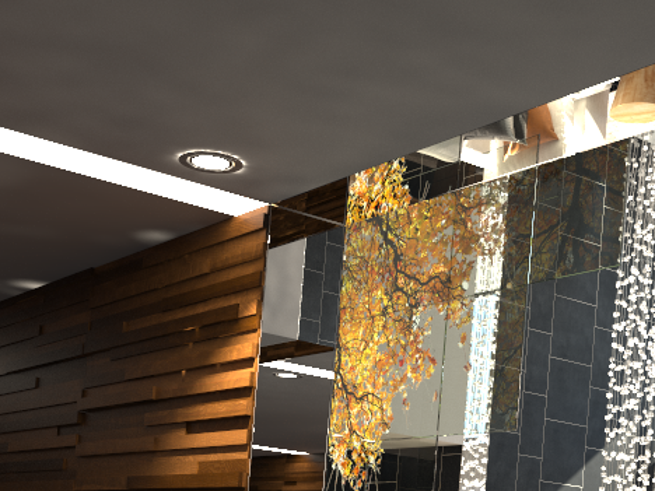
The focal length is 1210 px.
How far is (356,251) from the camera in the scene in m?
5.76

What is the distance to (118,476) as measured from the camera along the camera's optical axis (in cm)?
455

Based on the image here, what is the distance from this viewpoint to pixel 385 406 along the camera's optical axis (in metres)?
5.32

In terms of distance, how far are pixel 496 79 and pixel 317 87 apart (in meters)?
0.43

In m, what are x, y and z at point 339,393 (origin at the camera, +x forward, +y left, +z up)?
(5.62, -0.06, -0.68)

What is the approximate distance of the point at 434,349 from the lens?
514 centimetres

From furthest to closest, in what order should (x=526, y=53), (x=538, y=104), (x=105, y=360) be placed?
1. (x=105, y=360)
2. (x=538, y=104)
3. (x=526, y=53)

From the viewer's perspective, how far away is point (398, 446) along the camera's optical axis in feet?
17.0

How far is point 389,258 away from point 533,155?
6.87ft

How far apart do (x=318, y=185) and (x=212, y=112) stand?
0.60 m

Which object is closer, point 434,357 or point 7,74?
point 7,74

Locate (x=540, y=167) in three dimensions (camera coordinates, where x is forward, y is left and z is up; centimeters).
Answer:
(489, -82, 28)

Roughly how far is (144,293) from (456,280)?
1.31 meters

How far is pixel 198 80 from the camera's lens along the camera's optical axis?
315 cm

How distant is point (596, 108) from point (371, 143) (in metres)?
0.63

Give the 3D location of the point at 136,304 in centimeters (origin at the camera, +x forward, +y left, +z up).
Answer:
(471, 73, -22)

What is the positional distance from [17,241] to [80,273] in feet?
1.46

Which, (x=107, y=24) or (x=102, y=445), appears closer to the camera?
(x=107, y=24)

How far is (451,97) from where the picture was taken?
3.14 meters

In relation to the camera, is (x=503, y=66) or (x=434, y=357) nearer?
(x=503, y=66)

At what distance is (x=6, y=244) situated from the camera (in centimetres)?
482

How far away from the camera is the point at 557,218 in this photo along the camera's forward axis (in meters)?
4.75

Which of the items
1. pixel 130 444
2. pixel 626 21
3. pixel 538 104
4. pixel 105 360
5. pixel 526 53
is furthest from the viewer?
pixel 105 360
